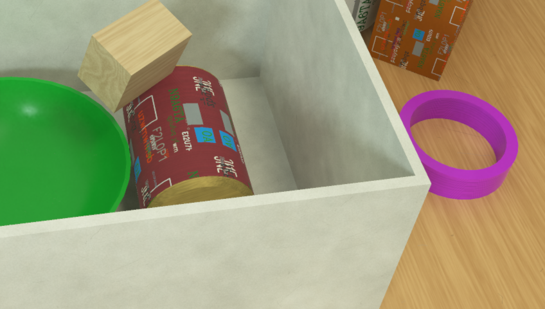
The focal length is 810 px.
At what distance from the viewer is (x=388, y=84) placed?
0.69m

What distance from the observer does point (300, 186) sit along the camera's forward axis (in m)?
0.59

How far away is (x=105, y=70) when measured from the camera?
0.50m

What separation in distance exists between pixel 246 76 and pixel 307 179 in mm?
136

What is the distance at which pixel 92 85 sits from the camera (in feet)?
1.70

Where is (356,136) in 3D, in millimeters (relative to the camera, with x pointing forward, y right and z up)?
(466, 48, 11)

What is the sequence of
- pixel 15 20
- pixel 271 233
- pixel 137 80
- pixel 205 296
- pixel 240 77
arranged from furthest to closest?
pixel 240 77
pixel 15 20
pixel 137 80
pixel 205 296
pixel 271 233

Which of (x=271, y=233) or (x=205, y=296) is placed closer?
(x=271, y=233)

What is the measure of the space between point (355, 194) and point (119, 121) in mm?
287

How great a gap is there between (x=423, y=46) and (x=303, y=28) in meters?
0.17

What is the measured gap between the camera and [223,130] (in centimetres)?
53.5

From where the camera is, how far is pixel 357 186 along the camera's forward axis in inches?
15.11

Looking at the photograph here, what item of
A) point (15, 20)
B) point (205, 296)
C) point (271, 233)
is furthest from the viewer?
point (15, 20)

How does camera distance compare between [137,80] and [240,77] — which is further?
[240,77]

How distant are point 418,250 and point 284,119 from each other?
5.45 inches

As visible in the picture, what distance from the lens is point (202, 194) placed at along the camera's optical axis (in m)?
0.50

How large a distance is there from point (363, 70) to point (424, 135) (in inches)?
8.78

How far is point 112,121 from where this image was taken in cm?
55.8

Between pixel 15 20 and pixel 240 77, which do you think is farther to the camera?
pixel 240 77

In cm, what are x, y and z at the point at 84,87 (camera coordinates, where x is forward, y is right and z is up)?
(63.3, -14.7, 5.2)

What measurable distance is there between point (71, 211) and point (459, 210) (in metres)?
0.28

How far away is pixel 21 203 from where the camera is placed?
1.815 ft

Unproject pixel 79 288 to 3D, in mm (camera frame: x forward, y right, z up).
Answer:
(384, -92, -64)
